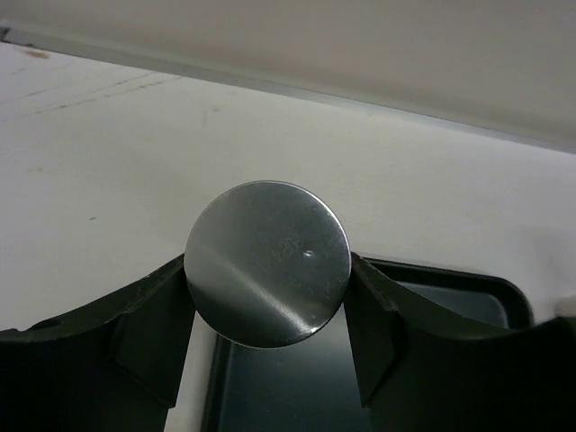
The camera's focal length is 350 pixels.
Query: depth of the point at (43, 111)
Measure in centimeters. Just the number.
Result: 42.7
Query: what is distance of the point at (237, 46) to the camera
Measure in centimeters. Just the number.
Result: 46.1
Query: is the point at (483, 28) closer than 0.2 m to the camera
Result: Nope.
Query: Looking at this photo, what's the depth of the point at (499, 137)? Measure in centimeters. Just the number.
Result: 51.3
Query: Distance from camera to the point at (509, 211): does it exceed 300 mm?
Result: Yep.
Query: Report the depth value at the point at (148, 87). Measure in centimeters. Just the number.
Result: 46.0
